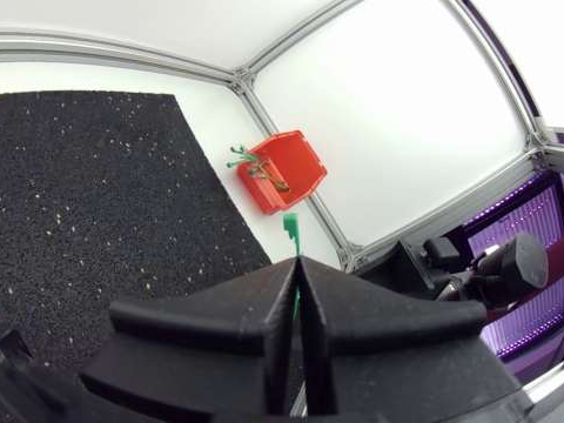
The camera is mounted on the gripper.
Operator: For this image, determine the depth of the point at (101, 60).
Robot: About 13.6 inches.
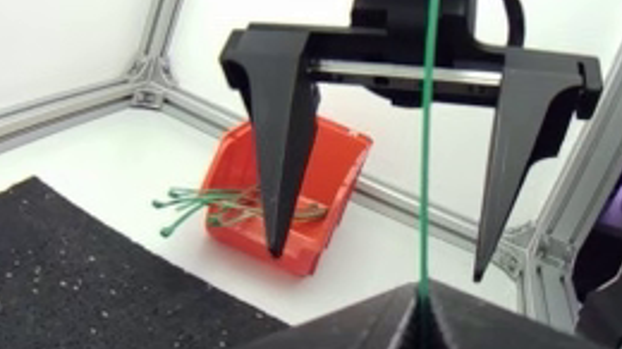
Operator: For this image, determine the depth of the point at (508, 252).
Robot: About 30.7 inches.
